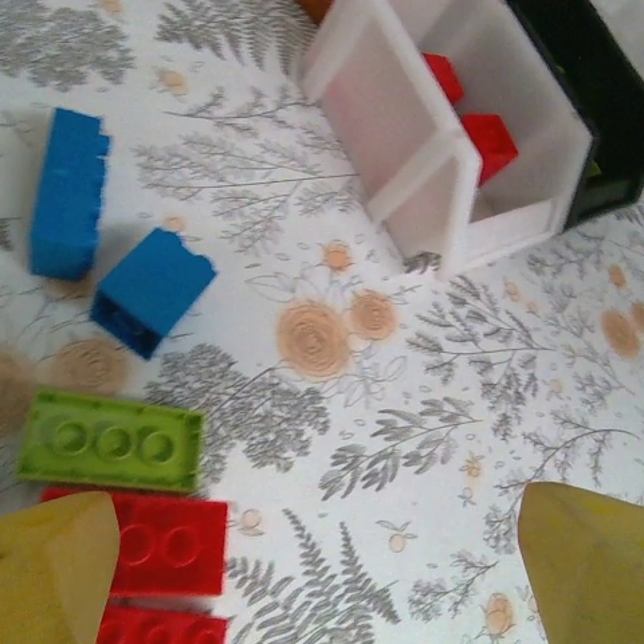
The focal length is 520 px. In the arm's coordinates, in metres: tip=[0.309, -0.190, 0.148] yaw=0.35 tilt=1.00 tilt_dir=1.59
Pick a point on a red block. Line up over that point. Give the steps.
Red block: pixel (173, 537)
Where the gripper would land: (177, 551)
Offset right in the image ≈ -0.001 m
Offset up in the image ≈ 0.005 m
Image right, in the arm's axes = (cos(yaw), sin(yaw)) = (cos(0.35), sin(0.35)) = (0.939, 0.343)
Image up, in the arm's axes = (-sin(yaw), cos(yaw)) = (-0.343, 0.939)
Move = offset right × image right + offset up × image up = -0.001 × (0.939, 0.343) + 0.005 × (-0.343, 0.939) = (-0.003, 0.004) m
Goal = tip + move = (0.309, -0.190) + (-0.003, 0.004) = (0.306, -0.186) m
Distance to move = √((-0.003)² + 0.004²) = 0.005 m
Already lined up (within 0.02 m)? 0.005 < 0.02, so yes
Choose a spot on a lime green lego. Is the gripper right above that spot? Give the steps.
Lime green lego: pixel (83, 439)
Where the gripper would land: (177, 551)
Offset right in the image ≈ -0.036 m
Offset up in the image ≈ 0.038 m
Image right, in the arm's axes = (cos(yaw), sin(yaw)) = (cos(0.35), sin(0.35)) = (0.939, 0.343)
Image up, in the arm's axes = (-sin(yaw), cos(yaw)) = (-0.343, 0.939)
Move = offset right × image right + offset up × image up = -0.036 × (0.939, 0.343) + 0.038 × (-0.343, 0.939) = (-0.047, 0.023) m
Goal = tip + move = (0.309, -0.190) + (-0.047, 0.023) = (0.262, -0.167) m
Distance to move = √((-0.047)² + 0.023²) = 0.052 m
Lined up (within 0.02 m)? 0.052 ≥ 0.02, so no
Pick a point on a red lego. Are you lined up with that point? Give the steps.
Red lego: pixel (442, 67)
Where the gripper would land: (177, 551)
Offset right in the image ≈ 0.141 m
Offset up in the image ≈ 0.299 m
Image right, in the arm's axes = (cos(yaw), sin(yaw)) = (cos(0.35), sin(0.35)) = (0.939, 0.343)
Image up, in the arm's axes = (-sin(yaw), cos(yaw)) = (-0.343, 0.939)
Move = offset right × image right + offset up × image up = 0.141 × (0.939, 0.343) + 0.299 × (-0.343, 0.939) = (0.030, 0.329) m
Goal = tip + move = (0.309, -0.190) + (0.030, 0.329) = (0.339, 0.139) m
Distance to move = √(0.030² + 0.329²) = 0.330 m
Lined up (within 0.02 m)? 0.330 ≥ 0.02, so no
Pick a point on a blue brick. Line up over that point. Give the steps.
Blue brick: pixel (146, 294)
Where the gripper would land: (177, 551)
Offset right in the image ≈ -0.025 m
Offset up in the image ≈ 0.090 m
Image right, in the arm's axes = (cos(yaw), sin(yaw)) = (cos(0.35), sin(0.35)) = (0.939, 0.343)
Image up, in the arm's axes = (-sin(yaw), cos(yaw)) = (-0.343, 0.939)
Move = offset right × image right + offset up × image up = -0.025 × (0.939, 0.343) + 0.090 × (-0.343, 0.939) = (-0.054, 0.076) m
Goal = tip + move = (0.309, -0.190) + (-0.054, 0.076) = (0.255, -0.114) m
Distance to move = √((-0.054)² + 0.076²) = 0.093 m
Already lined up (within 0.02 m)? 0.093 ≥ 0.02, so no
